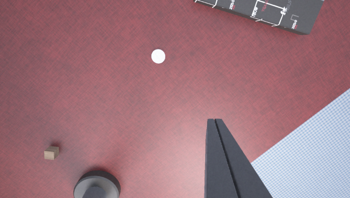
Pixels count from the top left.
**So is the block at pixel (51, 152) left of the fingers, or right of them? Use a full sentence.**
Relative to my fingers, the block at pixel (51, 152) is on my left.

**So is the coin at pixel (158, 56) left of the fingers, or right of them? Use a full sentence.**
Relative to my fingers, the coin at pixel (158, 56) is on my left.

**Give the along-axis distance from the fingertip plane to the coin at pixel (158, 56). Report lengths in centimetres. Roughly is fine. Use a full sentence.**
To be level with the coin at pixel (158, 56), the gripper must still advance 25cm.

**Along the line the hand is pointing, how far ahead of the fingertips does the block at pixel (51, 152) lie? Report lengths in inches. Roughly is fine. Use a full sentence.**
In the pointing direction, the distance still to close between the jaws and the block at pixel (51, 152) is 7in.

